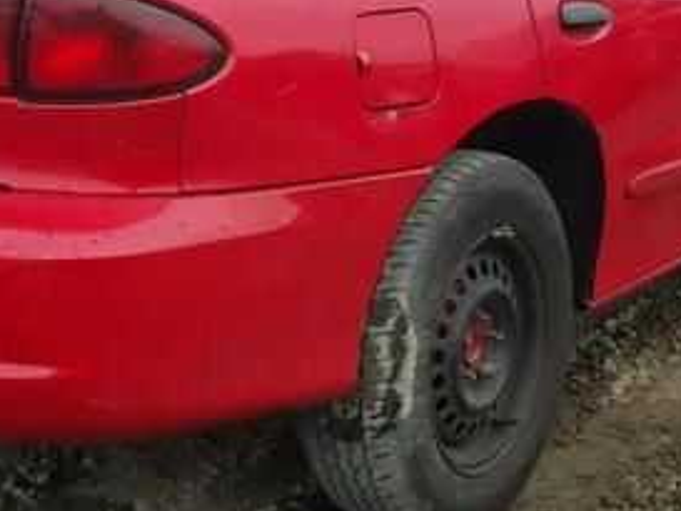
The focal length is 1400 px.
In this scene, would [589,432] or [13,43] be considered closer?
[13,43]

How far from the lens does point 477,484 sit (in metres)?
2.58

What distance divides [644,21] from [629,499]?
3.09 ft

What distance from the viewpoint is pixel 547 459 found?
2.99 m

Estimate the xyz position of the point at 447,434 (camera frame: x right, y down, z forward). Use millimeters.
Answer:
(191, 320, 2565)

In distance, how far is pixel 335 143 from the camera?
2.09 m

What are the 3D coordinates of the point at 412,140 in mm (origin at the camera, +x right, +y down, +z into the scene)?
(114, -182, 2218)

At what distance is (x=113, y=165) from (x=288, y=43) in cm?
31

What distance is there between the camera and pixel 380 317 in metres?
2.26

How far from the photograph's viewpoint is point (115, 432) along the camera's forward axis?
1.99m

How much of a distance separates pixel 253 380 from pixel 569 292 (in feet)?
2.94

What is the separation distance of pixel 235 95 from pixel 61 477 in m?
1.18

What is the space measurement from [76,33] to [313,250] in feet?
1.58

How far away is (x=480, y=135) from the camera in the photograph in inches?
99.7

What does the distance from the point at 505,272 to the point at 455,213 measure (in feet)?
1.11

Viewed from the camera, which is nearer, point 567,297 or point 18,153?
point 18,153

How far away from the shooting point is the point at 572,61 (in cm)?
259

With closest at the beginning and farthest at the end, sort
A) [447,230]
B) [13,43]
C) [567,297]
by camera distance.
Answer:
[13,43] < [447,230] < [567,297]

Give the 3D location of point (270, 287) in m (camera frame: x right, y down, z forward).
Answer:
(-0.10, 0.05, 2.04)

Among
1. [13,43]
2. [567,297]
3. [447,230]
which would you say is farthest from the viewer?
[567,297]

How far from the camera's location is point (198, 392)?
6.65 feet

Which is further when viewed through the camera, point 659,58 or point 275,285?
point 659,58

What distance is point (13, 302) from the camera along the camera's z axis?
1.88m
